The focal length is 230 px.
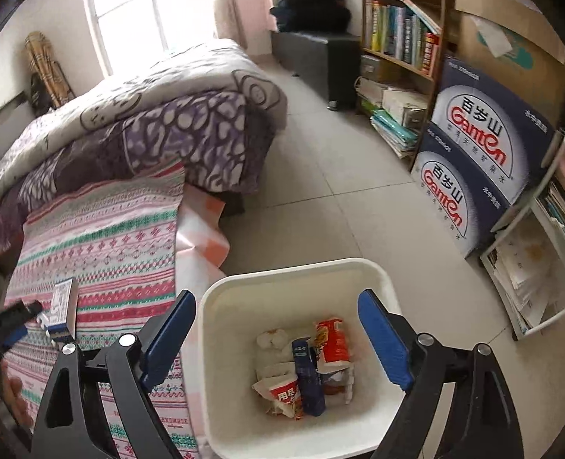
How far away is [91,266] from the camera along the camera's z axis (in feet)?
0.917

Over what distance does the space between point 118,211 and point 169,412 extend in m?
0.349

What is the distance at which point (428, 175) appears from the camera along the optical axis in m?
0.633

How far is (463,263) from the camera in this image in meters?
0.526

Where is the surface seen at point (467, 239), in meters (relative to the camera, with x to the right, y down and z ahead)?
(0.539, 0.027, 0.511)

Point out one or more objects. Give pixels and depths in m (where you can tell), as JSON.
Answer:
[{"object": "bookshelf", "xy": [401, 45]}, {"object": "carton", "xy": [63, 301]}, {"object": "blue pack", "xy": [308, 377], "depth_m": 0.350}, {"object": "white bin", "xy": [383, 284], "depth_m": 0.252}]

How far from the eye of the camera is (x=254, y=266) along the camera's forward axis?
0.582 m

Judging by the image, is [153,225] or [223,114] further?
[223,114]

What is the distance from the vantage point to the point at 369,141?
0.882m

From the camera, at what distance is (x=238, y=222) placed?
67.0 cm

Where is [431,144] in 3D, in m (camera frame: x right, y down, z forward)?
(0.469, -0.268, 0.576)

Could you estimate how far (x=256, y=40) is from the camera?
67.74 inches

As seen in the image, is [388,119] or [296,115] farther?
[296,115]

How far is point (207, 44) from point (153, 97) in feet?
3.451

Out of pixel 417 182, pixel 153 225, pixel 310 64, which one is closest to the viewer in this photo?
pixel 153 225

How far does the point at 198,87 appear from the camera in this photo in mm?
419

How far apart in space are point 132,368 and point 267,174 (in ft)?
2.548

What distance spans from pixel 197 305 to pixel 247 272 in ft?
1.063
